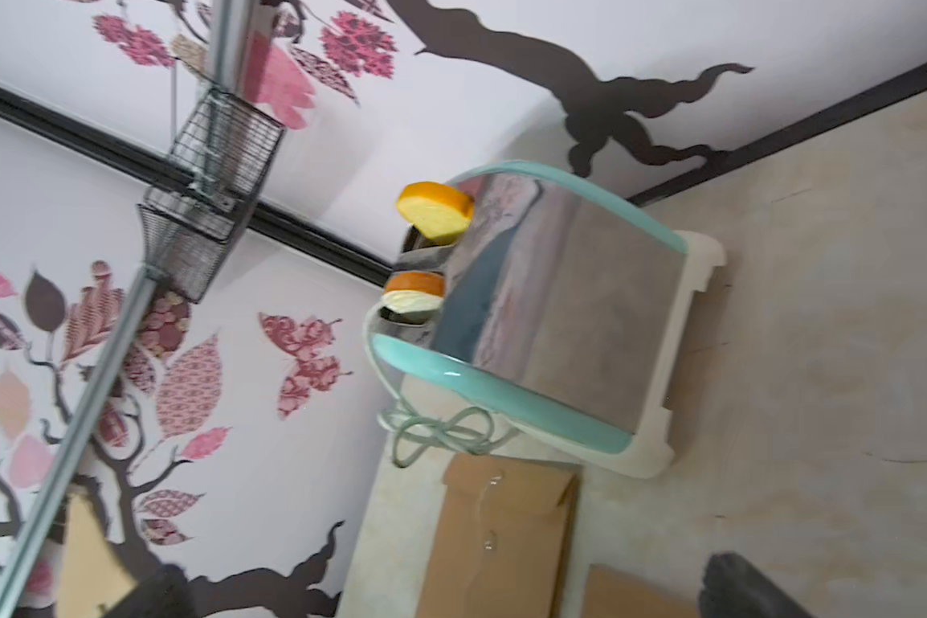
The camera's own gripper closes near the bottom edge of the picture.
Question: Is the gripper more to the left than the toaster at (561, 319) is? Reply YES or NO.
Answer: YES.

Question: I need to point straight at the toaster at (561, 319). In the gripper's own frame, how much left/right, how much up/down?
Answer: 7.8 cm to the right, then 10.1 cm down.

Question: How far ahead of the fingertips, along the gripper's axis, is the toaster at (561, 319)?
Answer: 26.2 cm.

